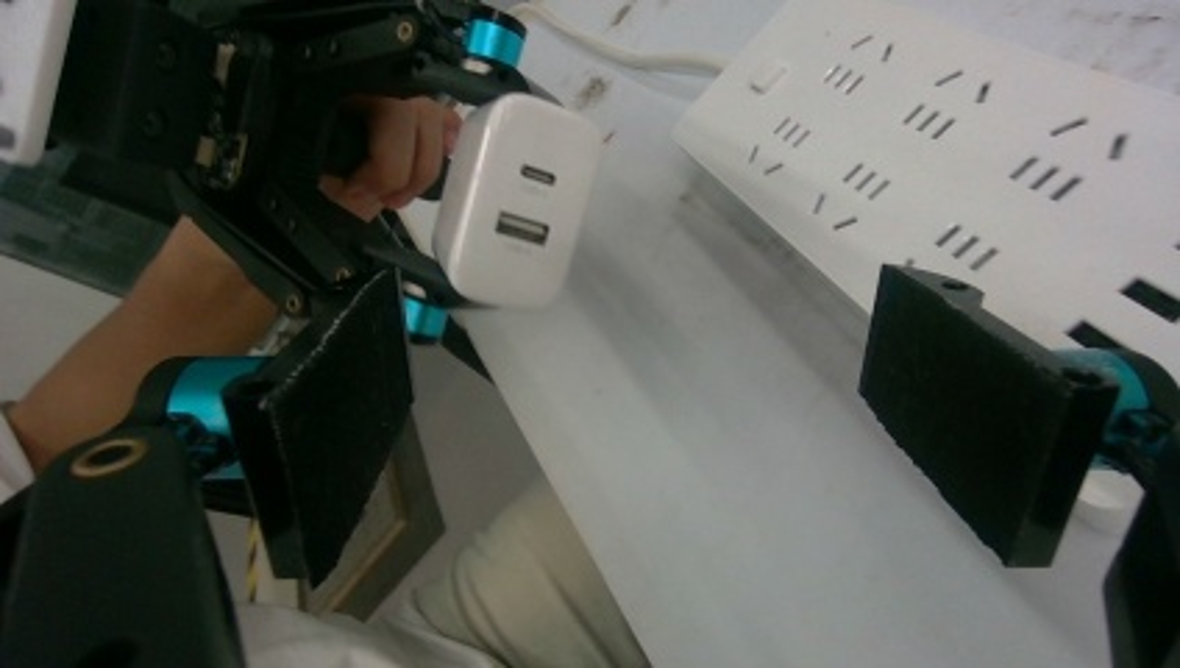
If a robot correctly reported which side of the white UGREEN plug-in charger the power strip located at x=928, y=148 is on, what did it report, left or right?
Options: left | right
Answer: right
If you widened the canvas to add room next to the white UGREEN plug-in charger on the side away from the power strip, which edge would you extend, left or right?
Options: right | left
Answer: left
